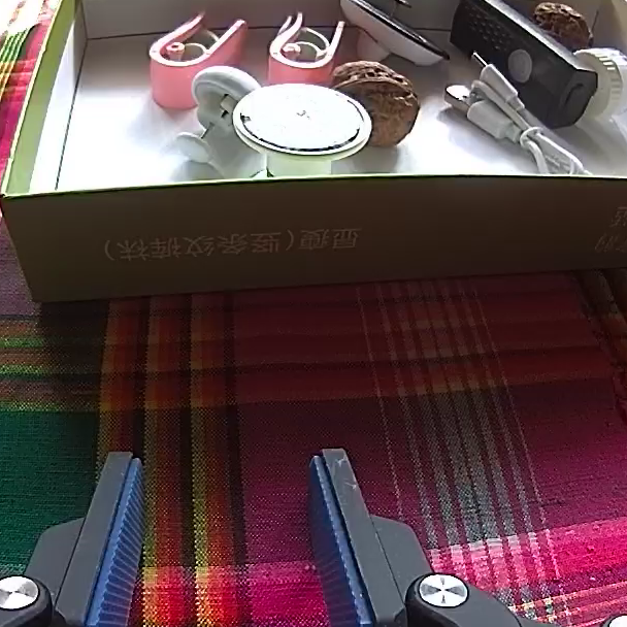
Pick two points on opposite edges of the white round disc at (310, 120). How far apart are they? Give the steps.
True size ≈ 3.5 cm
Edges: (231, 120), (370, 120)
Size in pixels = 370 − 231 = 139 px
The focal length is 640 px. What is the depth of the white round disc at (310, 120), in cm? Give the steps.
Distance = focal length × true size ÷ size in pixels = 640 × 3.5 ÷ 139 = 16.1 cm
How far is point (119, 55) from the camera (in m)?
0.234
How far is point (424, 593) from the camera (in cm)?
7.6
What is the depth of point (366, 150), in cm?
19.3
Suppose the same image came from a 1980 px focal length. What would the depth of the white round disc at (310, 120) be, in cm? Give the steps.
Distance = focal length × true size ÷ size in pixels = 1980 × 3.5 ÷ 139 = 49.9 cm
